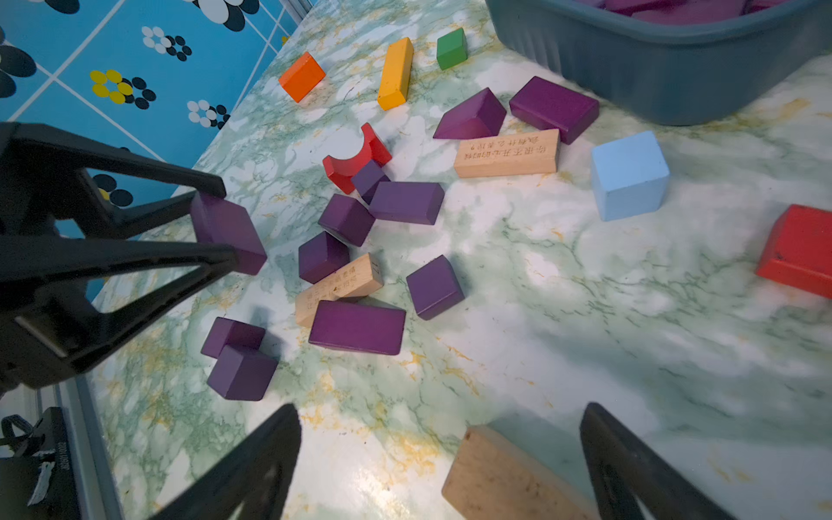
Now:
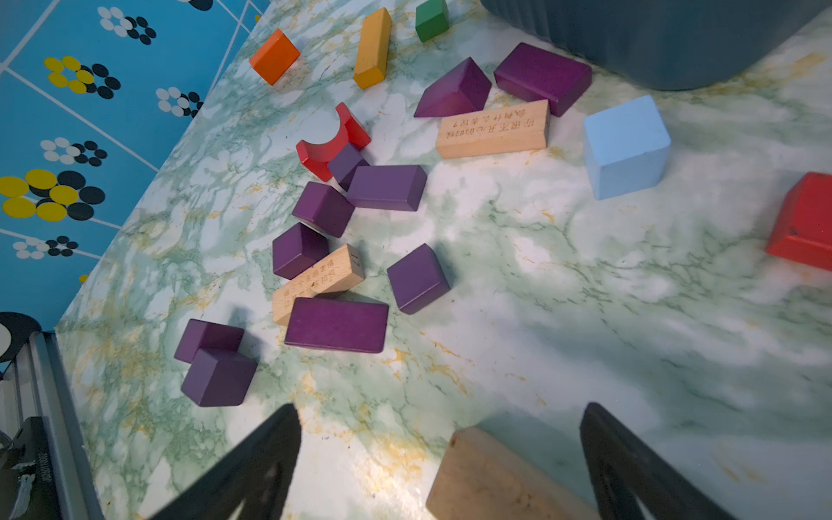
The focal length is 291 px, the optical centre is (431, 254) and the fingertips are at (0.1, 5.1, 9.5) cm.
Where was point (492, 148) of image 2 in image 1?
[506, 170]
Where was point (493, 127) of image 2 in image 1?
[508, 151]
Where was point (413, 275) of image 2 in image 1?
[430, 284]
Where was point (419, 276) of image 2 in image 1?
[436, 285]
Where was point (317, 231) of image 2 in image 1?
[339, 239]
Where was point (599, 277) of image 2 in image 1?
[604, 292]
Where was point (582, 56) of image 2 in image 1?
[591, 91]
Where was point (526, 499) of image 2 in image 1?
[535, 487]
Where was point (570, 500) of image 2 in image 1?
[573, 494]
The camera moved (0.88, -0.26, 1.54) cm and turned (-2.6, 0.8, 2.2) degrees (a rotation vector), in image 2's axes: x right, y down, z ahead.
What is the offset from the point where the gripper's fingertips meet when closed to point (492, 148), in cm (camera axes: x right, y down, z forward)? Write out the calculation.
In image 1: (506, 170)
Lens distortion: small
With the camera's turn undone = (506, 170) rotated by (2.6, -0.8, -2.2) degrees = (499, 153)
Parallax in x = 499 − 492 = 7 px, too small to triangulate
Depth ≈ 19.6 cm
Right of the camera ≈ 4.1 cm
Down from the camera ≈ -6.6 cm
From the fingertips = (right, down, depth) − fingertips = (4.1, -6.6, 19.6) − (0.1, 5.1, 9.5) = (4.0, -11.7, 10.1) cm
Would closing now pinch that exact spot? no
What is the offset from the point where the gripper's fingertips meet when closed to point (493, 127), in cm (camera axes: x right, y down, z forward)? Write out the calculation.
In image 1: (508, 151)
Lens distortion: small
With the camera's turn undone = (508, 151) rotated by (2.6, -0.8, -2.2) degrees = (501, 133)
Parallax in x = 501 − 493 = 8 px, too small to triangulate
Depth ≈ 19.2 cm
Right of the camera ≈ 4.1 cm
Down from the camera ≈ -7.8 cm
From the fingertips = (right, down, depth) − fingertips = (4.1, -7.8, 19.2) − (0.1, 5.1, 9.5) = (4.0, -12.9, 9.7) cm
Would closing now pinch that exact spot? no
